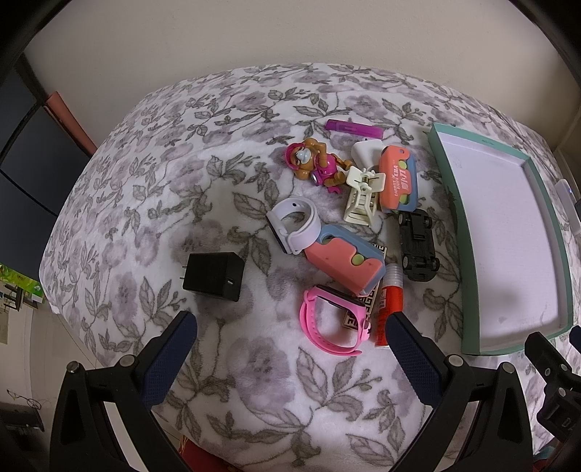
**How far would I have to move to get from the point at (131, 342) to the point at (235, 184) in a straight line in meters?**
About 0.237 metres

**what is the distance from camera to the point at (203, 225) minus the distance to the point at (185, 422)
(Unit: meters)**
About 0.084 metres

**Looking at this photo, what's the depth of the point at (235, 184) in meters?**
About 0.263 metres

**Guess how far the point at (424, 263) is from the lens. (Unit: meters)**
About 0.171 metres

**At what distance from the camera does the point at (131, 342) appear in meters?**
About 0.204 metres

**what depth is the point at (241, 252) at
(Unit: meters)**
About 0.226 metres

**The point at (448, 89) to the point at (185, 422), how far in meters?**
About 0.721 metres

